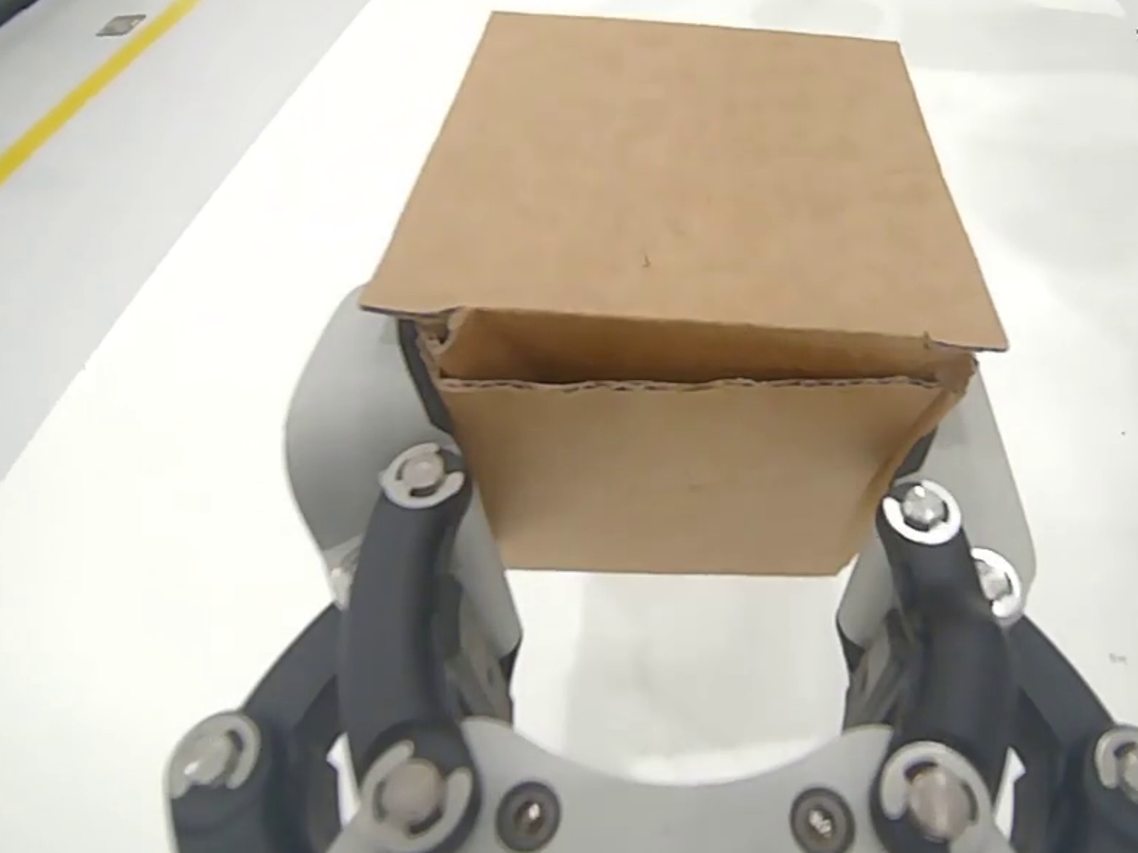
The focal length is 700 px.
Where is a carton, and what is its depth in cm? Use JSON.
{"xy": [681, 245], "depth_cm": 9.4}
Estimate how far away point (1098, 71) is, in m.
0.444
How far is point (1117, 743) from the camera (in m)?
0.074
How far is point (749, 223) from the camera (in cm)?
9.8
